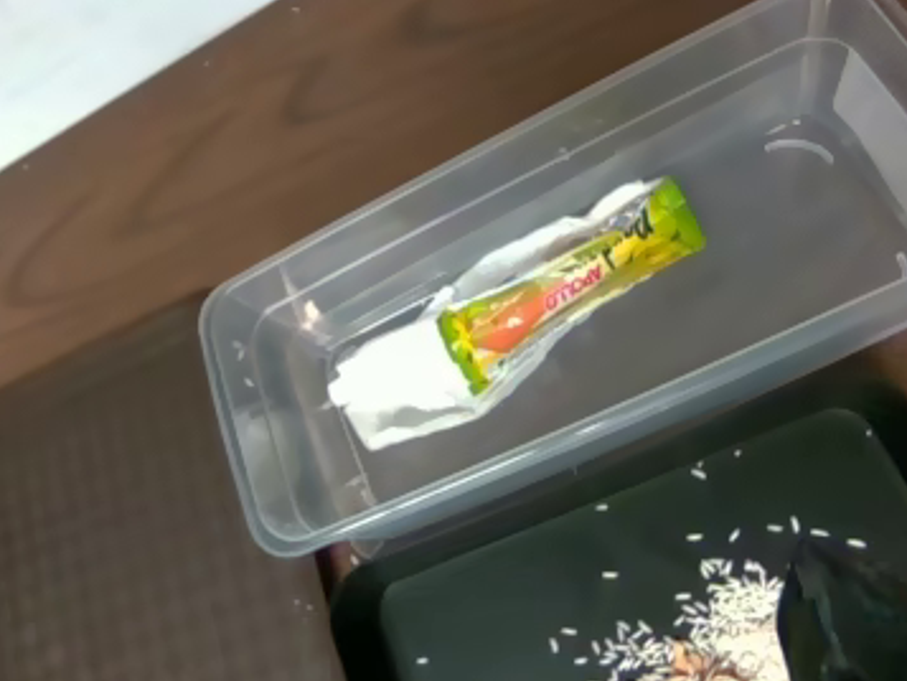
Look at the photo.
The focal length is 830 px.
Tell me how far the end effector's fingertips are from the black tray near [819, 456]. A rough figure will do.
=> I'd put it at 0.34 m.
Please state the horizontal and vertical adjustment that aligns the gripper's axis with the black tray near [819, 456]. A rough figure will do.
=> The gripper should go 0.20 m right and 0.14 m down.
